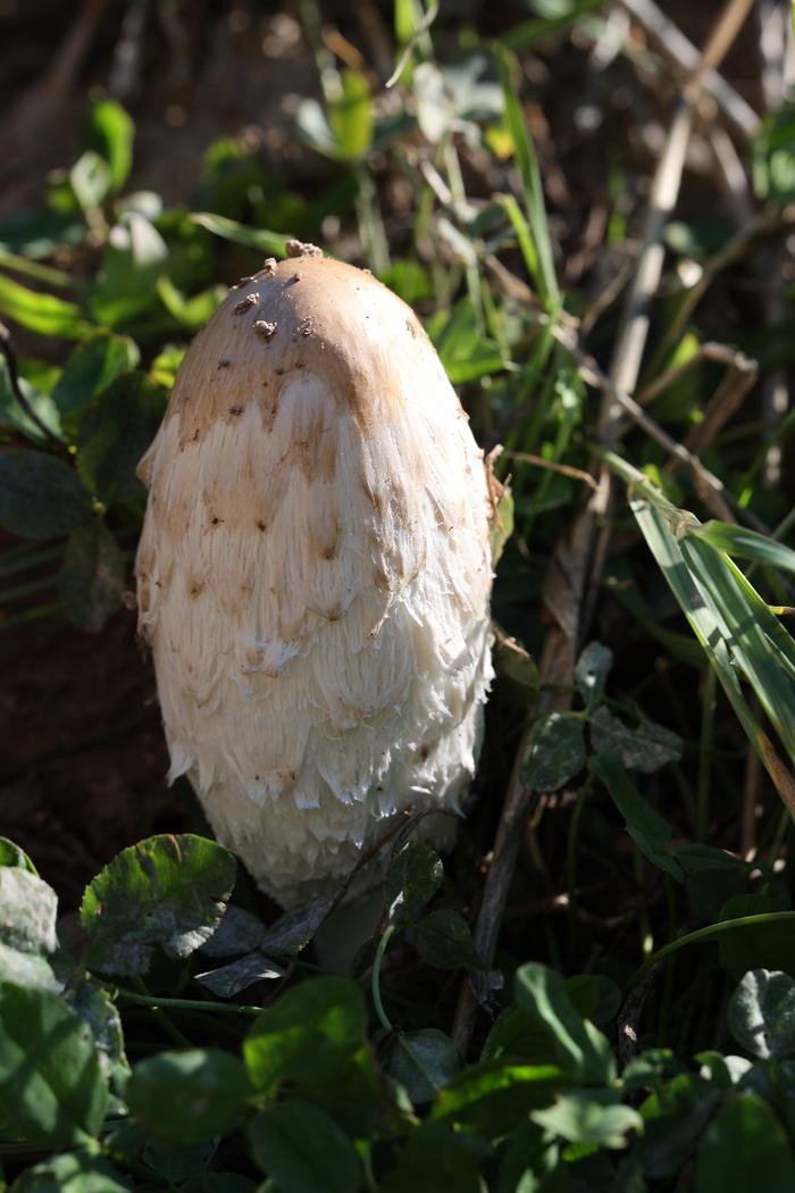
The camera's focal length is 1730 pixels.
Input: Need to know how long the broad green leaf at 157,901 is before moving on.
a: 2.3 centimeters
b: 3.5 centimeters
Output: a
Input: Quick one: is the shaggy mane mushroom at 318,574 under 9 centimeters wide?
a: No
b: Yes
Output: b
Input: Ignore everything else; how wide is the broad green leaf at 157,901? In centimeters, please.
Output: 1.6 centimeters
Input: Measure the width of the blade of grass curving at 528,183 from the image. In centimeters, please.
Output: 0.3 centimeters
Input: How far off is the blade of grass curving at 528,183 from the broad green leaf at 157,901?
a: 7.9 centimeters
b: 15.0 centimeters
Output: b
